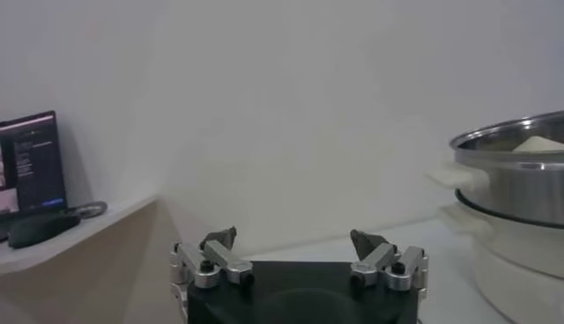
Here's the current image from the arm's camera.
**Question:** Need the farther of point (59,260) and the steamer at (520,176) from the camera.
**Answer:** Point (59,260) is further.

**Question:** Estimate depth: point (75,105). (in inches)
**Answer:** Roughly 27.8 inches from the viewpoint.

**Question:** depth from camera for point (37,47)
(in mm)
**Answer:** 696 millimetres.

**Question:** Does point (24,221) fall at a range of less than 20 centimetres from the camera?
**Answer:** No.

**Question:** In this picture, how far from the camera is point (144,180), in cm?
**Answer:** Depth: 71.4 centimetres.

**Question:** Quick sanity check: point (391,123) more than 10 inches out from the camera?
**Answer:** Yes.

